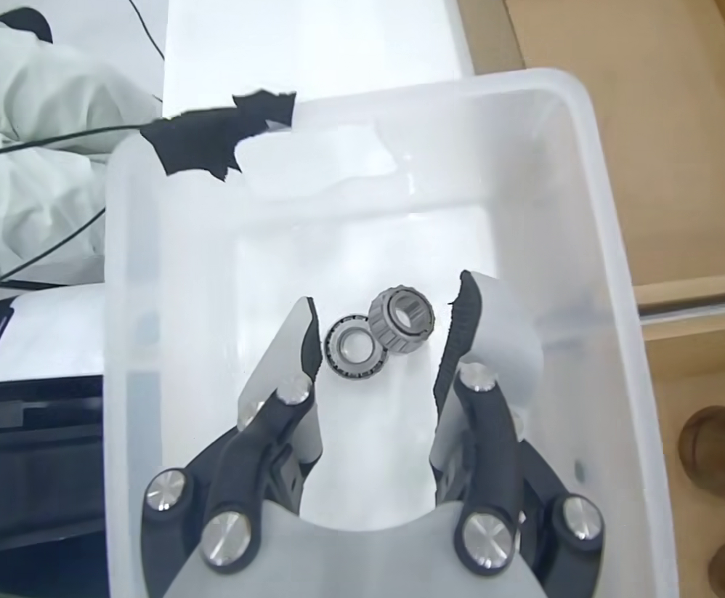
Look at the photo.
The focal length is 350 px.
Along the optical axis, pixel (99,293) is offset behind pixel (713,112) by 297 mm.
Between pixel (713,112) and pixel (130,577), the distance is 395 mm.
Pixel (40,235) sits 431 mm from the camera.
Straight-line distance, pixel (99,293) to pixel (266,464): 565 mm.
From where the picture was taken, pixel (515,390) is about 89 mm away.
The direct distance between pixel (515,390) and pixel (630,407) works out to 54 mm.
Pixel (630,407) appears at a camera distance of 108 mm.
